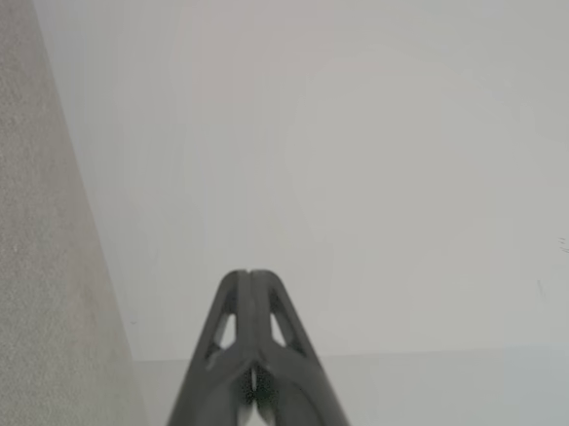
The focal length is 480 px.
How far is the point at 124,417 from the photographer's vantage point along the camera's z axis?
0.520 metres

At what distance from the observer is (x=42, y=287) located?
30.6cm

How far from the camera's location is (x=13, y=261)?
269 millimetres

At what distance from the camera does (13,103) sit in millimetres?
283

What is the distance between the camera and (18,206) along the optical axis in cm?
28.1

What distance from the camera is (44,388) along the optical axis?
30.1cm

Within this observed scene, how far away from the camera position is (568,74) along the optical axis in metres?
0.477

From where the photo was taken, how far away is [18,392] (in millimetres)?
267
